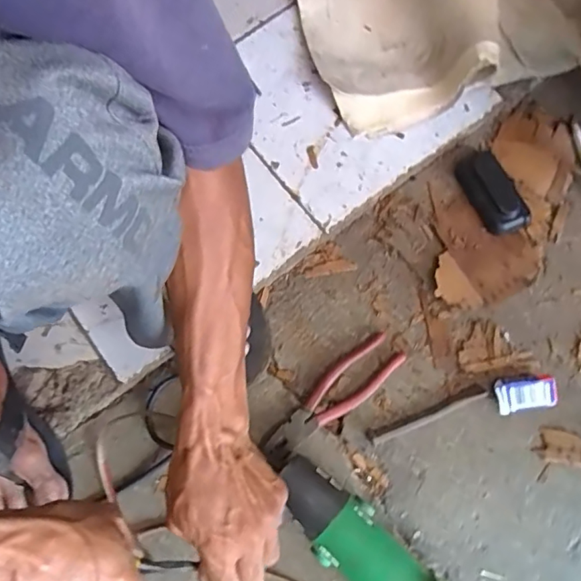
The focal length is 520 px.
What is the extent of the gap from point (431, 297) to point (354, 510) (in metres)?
0.254

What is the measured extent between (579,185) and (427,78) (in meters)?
0.233

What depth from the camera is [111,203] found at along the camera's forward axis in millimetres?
203

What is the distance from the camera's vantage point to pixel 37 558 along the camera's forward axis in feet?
1.096

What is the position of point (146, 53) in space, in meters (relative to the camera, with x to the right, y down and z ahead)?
(-0.060, -0.098, 0.214)

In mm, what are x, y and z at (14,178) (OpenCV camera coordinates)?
(-92, -37, 171)

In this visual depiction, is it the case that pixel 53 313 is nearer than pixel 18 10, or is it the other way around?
pixel 18 10

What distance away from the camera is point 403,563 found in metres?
0.481

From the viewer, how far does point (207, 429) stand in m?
0.396

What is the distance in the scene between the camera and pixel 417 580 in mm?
472

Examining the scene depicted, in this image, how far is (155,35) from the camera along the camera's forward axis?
0.220m

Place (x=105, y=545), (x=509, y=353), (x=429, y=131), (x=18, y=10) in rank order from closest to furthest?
(x=18, y=10) < (x=105, y=545) < (x=509, y=353) < (x=429, y=131)

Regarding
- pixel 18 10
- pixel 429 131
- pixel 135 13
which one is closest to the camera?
pixel 18 10

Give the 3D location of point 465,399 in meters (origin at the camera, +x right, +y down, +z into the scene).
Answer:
(0.193, 0.120, 0.572)

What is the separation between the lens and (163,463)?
0.564 meters

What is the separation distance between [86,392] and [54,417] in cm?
4.3

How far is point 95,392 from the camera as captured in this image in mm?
597

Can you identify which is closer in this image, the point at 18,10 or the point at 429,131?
the point at 18,10

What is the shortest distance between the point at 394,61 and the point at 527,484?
0.524 meters

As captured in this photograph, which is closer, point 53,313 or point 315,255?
point 53,313

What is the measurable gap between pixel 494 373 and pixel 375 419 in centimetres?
14.4

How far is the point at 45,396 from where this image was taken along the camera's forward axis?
600mm

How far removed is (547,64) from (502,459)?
0.502 metres
